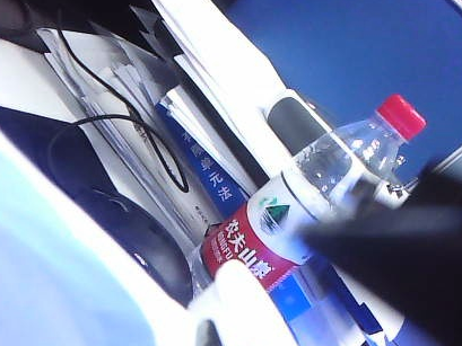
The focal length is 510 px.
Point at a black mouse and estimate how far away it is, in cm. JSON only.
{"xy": [138, 232], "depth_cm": 35.1}
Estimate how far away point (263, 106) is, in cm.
51.5
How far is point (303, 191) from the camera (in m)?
0.37
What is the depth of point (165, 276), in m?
0.35
